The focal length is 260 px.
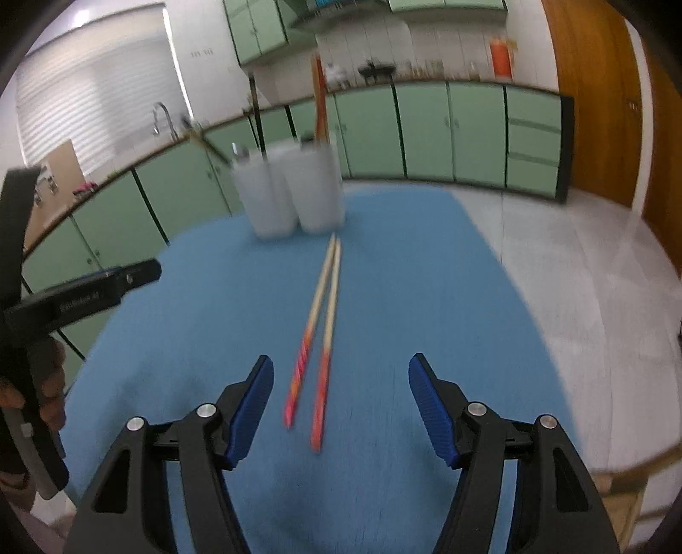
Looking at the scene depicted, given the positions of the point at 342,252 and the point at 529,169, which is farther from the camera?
the point at 529,169

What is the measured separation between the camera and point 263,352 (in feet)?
0.715

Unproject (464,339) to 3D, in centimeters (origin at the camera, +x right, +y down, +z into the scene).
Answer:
(9.7, 3.9, 18.8)

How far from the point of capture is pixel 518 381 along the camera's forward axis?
149 millimetres

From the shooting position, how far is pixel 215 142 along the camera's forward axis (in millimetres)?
1365

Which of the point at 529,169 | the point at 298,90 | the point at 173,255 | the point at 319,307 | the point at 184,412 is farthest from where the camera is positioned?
the point at 298,90

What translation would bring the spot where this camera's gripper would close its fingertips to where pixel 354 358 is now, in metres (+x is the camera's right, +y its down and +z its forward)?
(0.009, 0.016, 0.069)

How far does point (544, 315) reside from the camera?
2.391 ft

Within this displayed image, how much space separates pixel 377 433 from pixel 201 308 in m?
0.245

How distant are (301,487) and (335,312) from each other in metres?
0.153

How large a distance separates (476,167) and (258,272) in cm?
170.8

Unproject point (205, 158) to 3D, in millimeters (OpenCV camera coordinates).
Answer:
(-856, -835, 1339)

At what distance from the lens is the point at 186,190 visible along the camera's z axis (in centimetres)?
130.9

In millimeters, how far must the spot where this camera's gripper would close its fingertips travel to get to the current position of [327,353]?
76

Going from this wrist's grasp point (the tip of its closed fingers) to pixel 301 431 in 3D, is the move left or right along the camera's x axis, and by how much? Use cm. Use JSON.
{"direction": "left", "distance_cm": 2.8}

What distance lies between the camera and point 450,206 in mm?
361

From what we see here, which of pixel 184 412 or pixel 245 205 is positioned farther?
pixel 245 205

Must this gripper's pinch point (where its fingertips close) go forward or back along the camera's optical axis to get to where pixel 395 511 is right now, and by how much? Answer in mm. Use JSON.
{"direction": "back", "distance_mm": 22}

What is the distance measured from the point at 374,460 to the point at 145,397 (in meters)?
0.227

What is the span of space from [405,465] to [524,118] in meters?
1.798

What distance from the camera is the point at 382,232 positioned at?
1.087 feet

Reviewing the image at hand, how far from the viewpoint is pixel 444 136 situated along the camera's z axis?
1411mm

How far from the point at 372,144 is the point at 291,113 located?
0.781 metres

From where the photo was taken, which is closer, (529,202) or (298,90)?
(529,202)

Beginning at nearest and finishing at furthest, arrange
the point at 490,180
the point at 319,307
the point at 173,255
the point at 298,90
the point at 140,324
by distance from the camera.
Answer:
1. the point at 319,307
2. the point at 140,324
3. the point at 173,255
4. the point at 490,180
5. the point at 298,90

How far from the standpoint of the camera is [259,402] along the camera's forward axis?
3.64 inches

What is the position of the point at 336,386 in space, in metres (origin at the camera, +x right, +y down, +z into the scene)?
(-0.004, 0.070, 0.182)
